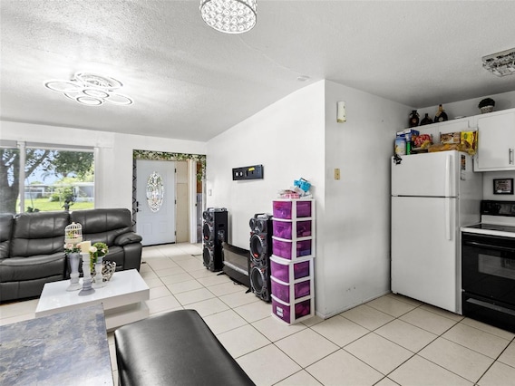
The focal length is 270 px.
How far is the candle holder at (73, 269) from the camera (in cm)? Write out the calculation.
Opposite edges: (73, 252), (73, 290)
True span ≈ 38.9 cm
Span in the image = 290 - 252 = 38 px
Depth = focal length × true span / span in the image = 270 × 38.9 / 38 = 276.4 cm
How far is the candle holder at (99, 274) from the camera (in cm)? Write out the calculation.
Opposite edges: (97, 256), (99, 287)
True span ≈ 32.9 cm
Span in the image = √((99 - 97)² + (287 - 256)²) = 31 px
Depth = focal length × true span / span in the image = 270 × 32.9 / 31 = 286.5 cm
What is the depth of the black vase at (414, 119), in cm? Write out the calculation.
Opposite edges: (414, 110), (414, 127)
True span ≈ 23.8 cm
Span in the image = 127 - 110 = 17 px
Depth = focal length × true span / span in the image = 270 × 23.8 / 17 = 378.0 cm
